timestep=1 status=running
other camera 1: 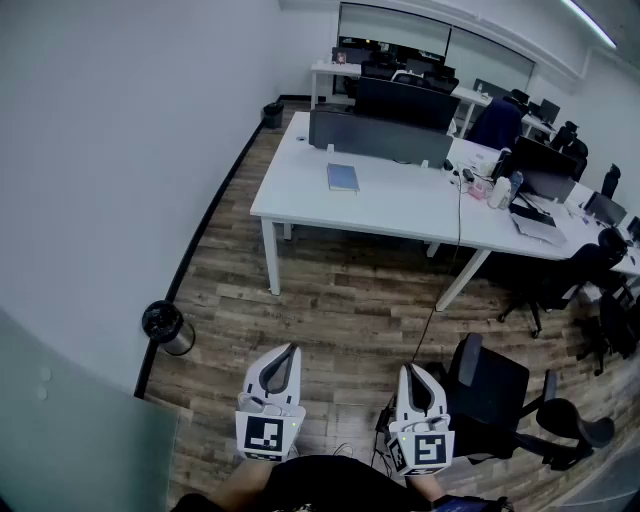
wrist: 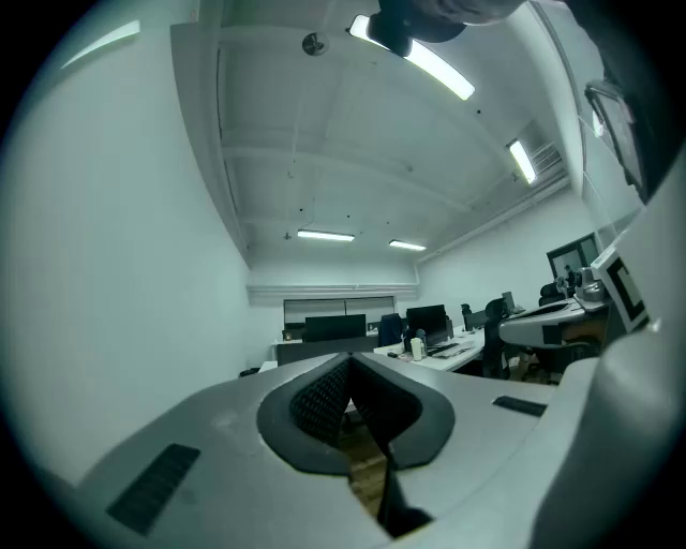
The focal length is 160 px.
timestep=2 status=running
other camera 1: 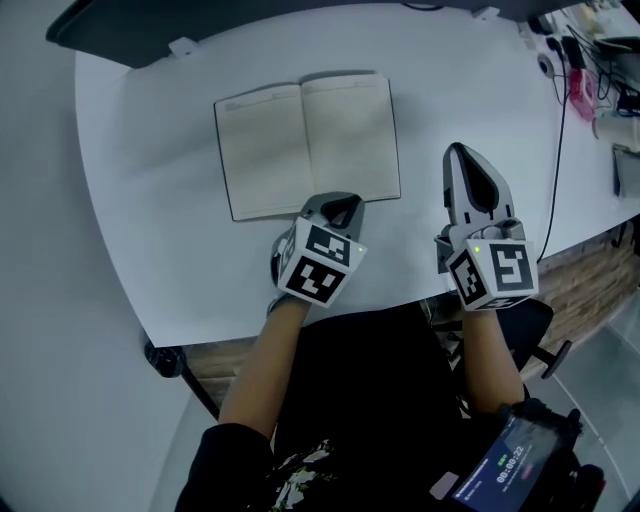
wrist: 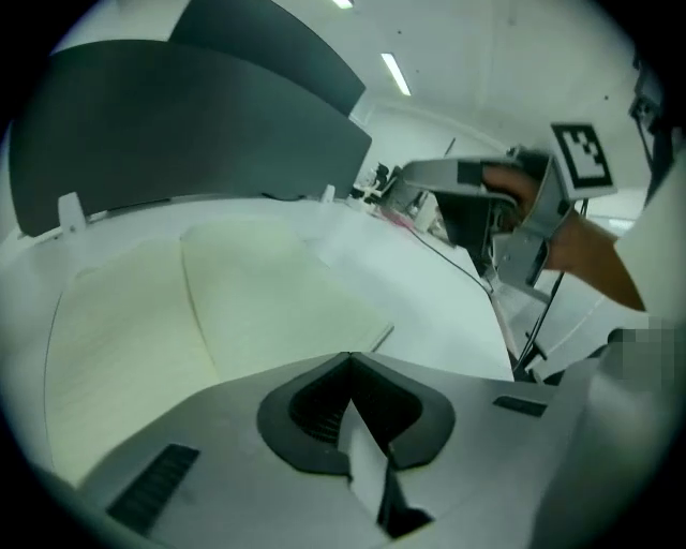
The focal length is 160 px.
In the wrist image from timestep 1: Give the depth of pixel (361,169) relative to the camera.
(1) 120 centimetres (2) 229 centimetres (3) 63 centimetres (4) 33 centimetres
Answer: (2)
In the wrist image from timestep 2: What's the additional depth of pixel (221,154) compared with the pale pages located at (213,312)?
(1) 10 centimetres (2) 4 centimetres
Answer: (1)
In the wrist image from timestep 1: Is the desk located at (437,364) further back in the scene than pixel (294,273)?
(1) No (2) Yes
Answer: (1)
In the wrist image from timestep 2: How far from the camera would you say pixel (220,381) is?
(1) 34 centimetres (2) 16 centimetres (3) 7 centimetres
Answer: (3)
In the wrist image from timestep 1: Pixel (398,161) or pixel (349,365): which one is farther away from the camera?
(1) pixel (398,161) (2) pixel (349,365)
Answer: (1)
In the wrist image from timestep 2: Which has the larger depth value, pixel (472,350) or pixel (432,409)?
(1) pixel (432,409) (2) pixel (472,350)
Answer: (2)
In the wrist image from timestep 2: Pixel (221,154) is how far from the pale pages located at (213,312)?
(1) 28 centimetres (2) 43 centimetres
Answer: (1)
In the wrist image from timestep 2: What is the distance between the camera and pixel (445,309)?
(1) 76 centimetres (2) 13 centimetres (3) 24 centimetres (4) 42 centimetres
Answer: (3)
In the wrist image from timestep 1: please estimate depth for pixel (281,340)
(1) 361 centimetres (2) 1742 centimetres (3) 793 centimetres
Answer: (1)
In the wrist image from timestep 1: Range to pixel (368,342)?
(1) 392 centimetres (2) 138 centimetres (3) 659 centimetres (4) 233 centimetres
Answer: (2)
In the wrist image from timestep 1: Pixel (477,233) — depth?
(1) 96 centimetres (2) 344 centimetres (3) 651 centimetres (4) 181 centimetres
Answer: (2)
